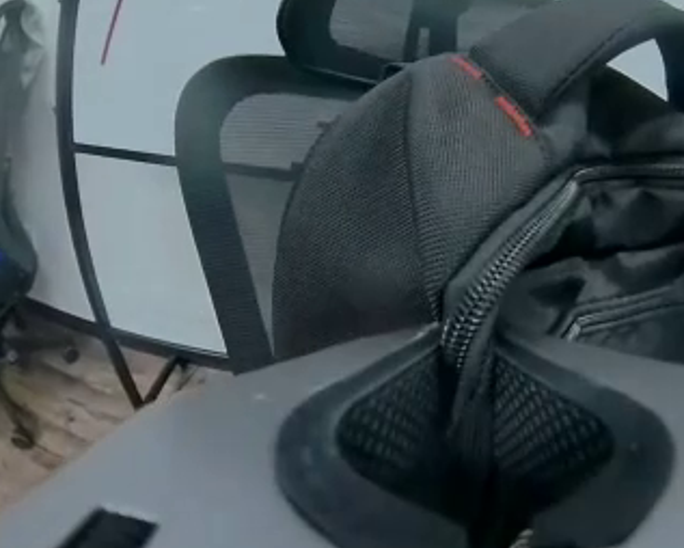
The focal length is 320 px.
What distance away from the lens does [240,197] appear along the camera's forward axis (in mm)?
327

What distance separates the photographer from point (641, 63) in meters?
0.322

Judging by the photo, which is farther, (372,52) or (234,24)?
(234,24)

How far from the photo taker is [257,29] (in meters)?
0.414

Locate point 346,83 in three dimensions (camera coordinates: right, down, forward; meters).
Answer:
(-0.005, -0.183, 0.288)

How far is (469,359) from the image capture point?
0.321ft

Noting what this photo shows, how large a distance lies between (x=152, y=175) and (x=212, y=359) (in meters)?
0.633

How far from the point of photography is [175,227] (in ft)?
2.898

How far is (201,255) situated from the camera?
323 mm

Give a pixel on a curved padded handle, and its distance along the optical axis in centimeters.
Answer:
(620, 35), 6.6 centimeters

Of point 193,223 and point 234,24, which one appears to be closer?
point 193,223

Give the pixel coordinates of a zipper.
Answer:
[480,307]

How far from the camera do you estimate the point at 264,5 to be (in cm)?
39.4

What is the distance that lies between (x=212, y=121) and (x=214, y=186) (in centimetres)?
6.0

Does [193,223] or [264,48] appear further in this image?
[264,48]

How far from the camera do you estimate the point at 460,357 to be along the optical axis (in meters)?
0.098

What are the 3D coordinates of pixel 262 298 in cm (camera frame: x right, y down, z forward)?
(-7.9, 2.5, 34.7)

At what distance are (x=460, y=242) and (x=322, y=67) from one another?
0.256 metres

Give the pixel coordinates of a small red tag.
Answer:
[514, 115]

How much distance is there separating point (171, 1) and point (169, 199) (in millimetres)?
510
